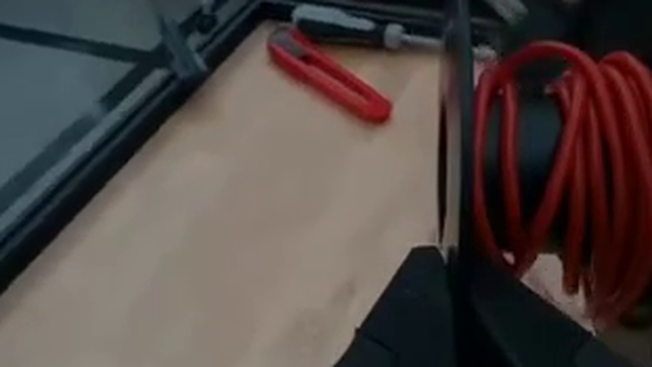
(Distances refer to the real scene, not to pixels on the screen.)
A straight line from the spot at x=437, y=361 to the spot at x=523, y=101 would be 6.0 cm long.
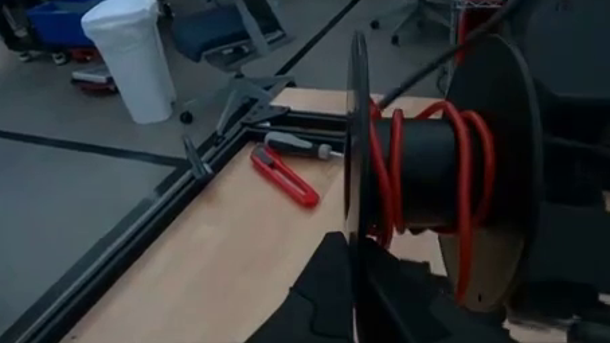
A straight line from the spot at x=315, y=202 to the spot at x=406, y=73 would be 225.2 cm long.
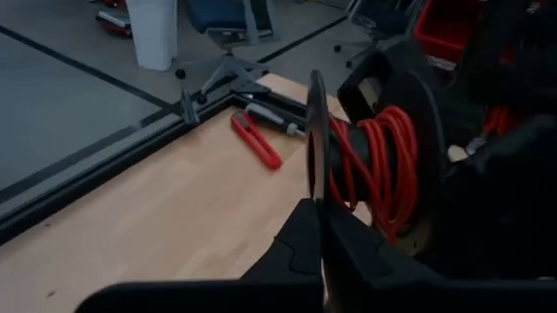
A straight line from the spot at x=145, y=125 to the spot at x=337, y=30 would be 271.6 cm long.
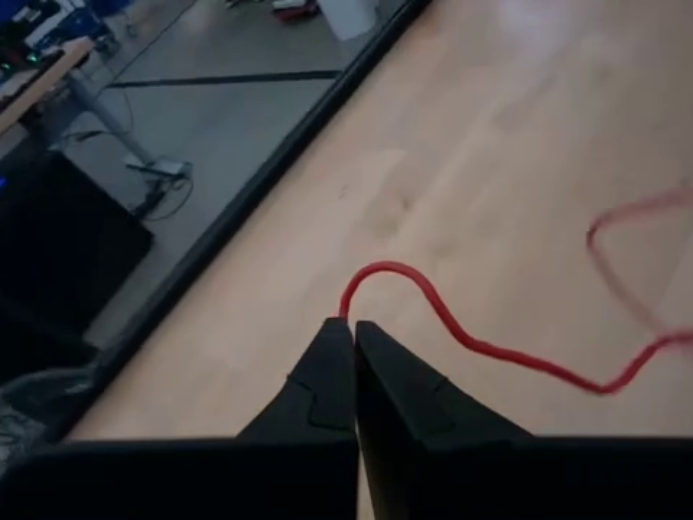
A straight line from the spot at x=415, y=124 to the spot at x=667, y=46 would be 19.6 cm long.
